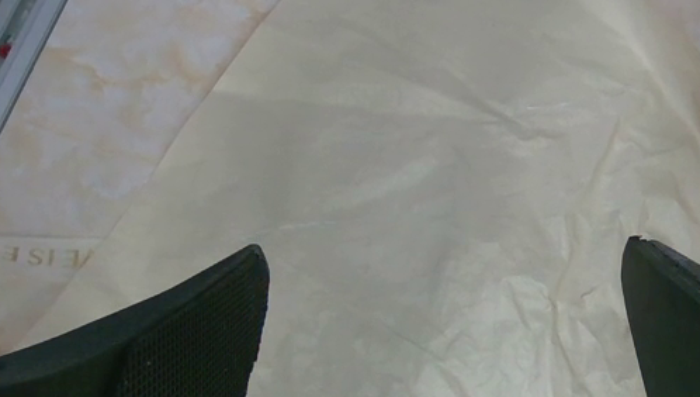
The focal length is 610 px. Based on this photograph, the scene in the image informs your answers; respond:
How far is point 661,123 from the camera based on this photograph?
365 millimetres

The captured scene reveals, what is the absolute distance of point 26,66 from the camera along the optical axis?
36.8 centimetres

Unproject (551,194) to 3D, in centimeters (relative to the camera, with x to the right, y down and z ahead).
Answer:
(12.3, -0.2, 35.6)

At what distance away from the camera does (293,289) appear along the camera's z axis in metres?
0.34

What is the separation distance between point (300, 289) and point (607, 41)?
0.811ft

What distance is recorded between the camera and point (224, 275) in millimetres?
127

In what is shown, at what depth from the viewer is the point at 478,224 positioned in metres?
0.35

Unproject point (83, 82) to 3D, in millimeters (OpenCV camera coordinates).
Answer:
(-144, -64, 360)

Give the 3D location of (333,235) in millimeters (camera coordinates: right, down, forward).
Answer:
(-8, 21, 349)

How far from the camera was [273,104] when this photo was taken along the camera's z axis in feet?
1.18

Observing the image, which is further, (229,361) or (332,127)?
(332,127)

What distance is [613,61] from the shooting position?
370 millimetres

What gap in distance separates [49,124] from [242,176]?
0.345 feet

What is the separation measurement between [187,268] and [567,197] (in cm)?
22.0

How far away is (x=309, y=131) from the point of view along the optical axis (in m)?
0.36

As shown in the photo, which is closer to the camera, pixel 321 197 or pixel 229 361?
pixel 229 361

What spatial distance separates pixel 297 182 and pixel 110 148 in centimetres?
10.1

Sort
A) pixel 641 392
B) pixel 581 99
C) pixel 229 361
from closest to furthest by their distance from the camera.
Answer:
pixel 229 361 < pixel 641 392 < pixel 581 99

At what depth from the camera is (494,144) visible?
360 mm

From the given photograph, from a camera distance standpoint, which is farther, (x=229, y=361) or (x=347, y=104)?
(x=347, y=104)

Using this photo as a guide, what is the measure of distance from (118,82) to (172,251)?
10.0cm

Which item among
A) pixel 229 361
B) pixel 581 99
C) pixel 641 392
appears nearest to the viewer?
pixel 229 361

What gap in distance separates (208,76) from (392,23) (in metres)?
0.11
